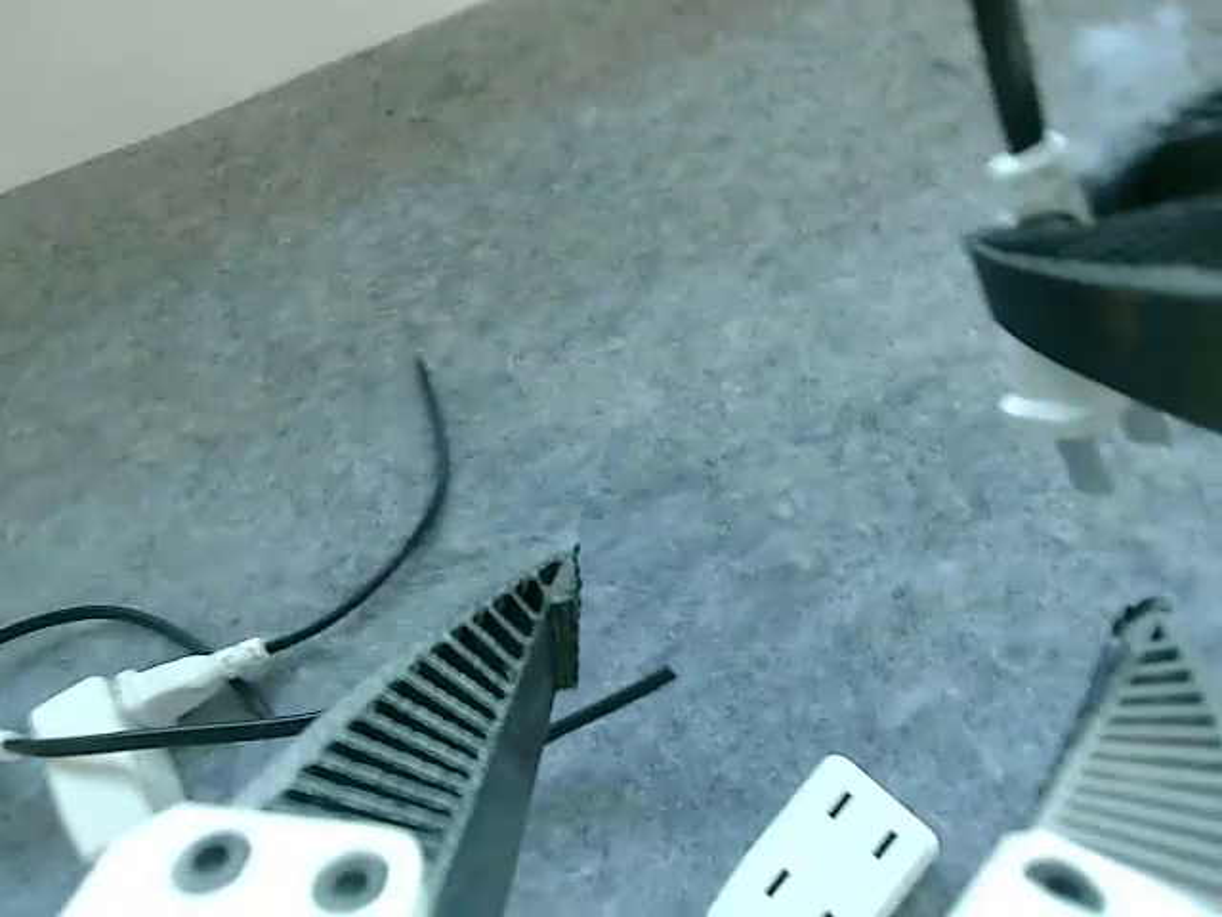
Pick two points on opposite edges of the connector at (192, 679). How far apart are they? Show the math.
Real size ≈ 1.4 cm
Endpoints: (187, 657), (199, 705)
Apparent size = sqrt((199 - 187)^2 + (705 - 657)^2) = 49 px
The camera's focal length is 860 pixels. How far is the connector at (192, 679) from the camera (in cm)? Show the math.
Distance = focal length * real size / apparent size = 860 * 1.4 / 49 = 24.6 cm
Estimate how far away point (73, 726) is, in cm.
23.5
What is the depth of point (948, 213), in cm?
29.9
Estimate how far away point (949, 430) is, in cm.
25.5
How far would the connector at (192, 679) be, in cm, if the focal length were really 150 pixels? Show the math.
Distance = focal length * real size / apparent size = 150 * 1.4 / 49 = 4.3 cm
